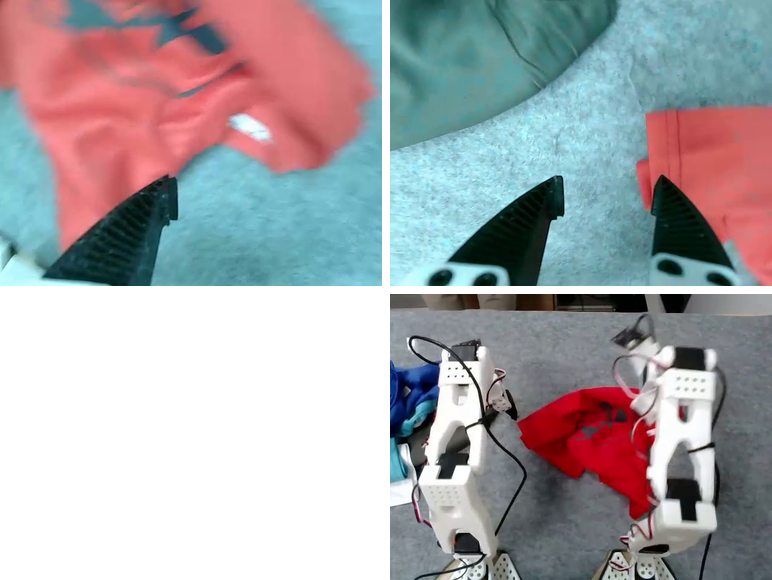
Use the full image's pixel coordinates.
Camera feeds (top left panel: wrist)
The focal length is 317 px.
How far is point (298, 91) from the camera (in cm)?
22.9
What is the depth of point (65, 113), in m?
0.222
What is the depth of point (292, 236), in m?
0.277
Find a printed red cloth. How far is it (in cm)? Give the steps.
Pixel: (155, 98)
Edges: (26, 113), (319, 18)
Size in pixels = √((319 − 26)² + (113 − 18)²) = 308 px
Real size ≈ 20.9 cm
Distance from the camera = focal length × real size / size in pixels = 317 × 20.9 / 308 = 21.5 cm
